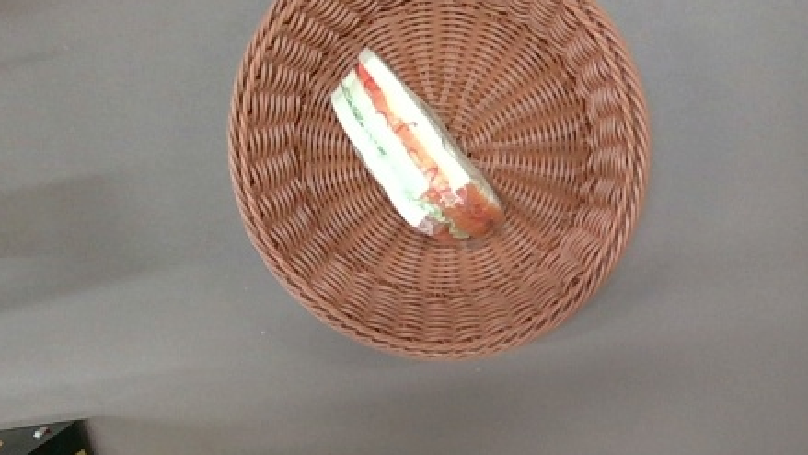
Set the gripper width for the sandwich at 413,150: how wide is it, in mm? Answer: approximately 54 millimeters
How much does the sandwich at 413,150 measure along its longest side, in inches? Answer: approximately 5.7 inches
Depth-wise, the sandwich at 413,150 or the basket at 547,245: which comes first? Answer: the sandwich
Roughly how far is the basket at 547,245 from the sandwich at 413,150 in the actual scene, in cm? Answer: approximately 14.8 centimeters
